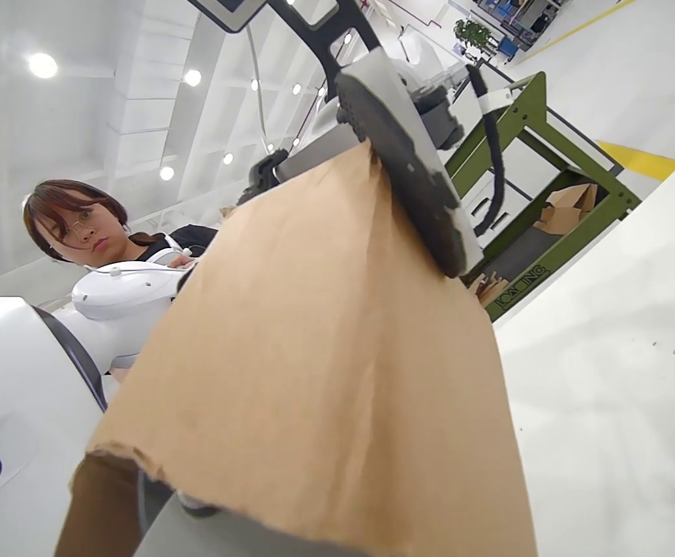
Query: Has point (x=150, y=174) got more than 9000 millimeters of space between it and the camera?
A: Yes
B: No
Result: B
Query: Which of these two is further from the camera: point (x=87, y=174), point (x=568, y=425)?
A: point (x=87, y=174)
B: point (x=568, y=425)
Result: A
Query: Out of point (x=480, y=89) and point (x=640, y=473), which is closer in?
A: point (x=480, y=89)
B: point (x=640, y=473)
Result: A
Query: i need the depth for point (x=527, y=416)
A: 571 millimeters
B: 383 millimeters
Result: B
Query: I want to know how far point (x=72, y=137) is from the camera.
A: 7971 millimeters
B: 5111 millimeters
C: 3278 millimeters
D: 12429 millimeters
Result: C
Query: distance point (x=150, y=174) and point (x=87, y=174)
A: 416 millimeters
B: 1304 millimeters
C: 737 millimeters
Result: C
Query: Find the real distance, not the image one, between point (x=480, y=89) and point (x=568, y=425).
A: 1224 millimeters
B: 655 millimeters
C: 350 millimeters
Result: C
